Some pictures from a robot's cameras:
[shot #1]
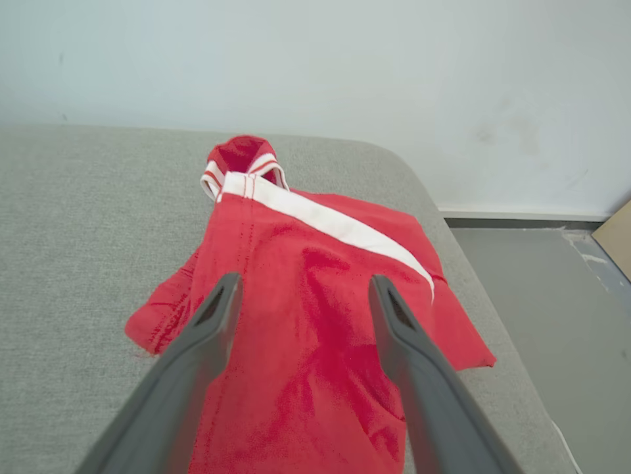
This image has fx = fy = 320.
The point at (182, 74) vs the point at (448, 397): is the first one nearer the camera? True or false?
false
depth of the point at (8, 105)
approximately 46.5 centimeters
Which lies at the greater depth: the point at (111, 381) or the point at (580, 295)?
the point at (580, 295)
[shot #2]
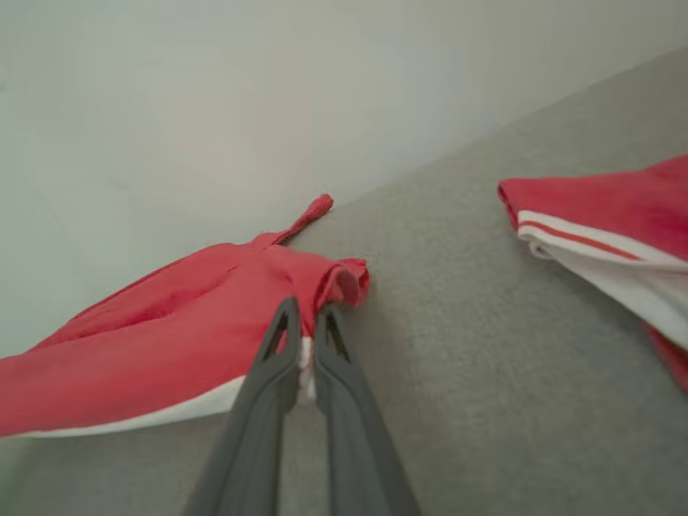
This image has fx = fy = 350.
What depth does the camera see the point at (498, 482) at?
approximately 12.3 centimeters
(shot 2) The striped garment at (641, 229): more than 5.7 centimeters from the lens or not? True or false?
true
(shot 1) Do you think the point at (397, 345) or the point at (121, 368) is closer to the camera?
the point at (397, 345)
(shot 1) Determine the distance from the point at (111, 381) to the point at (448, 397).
approximately 18.5 centimeters
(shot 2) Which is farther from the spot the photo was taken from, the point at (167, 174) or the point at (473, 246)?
the point at (167, 174)
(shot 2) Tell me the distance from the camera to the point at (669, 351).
approximately 12.6 centimeters
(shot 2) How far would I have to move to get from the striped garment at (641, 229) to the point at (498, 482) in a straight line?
approximately 9.8 centimeters
